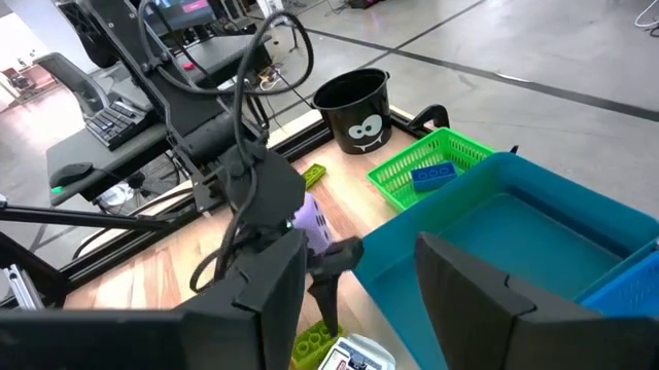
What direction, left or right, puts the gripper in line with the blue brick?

Right

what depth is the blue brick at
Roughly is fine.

0.49 m

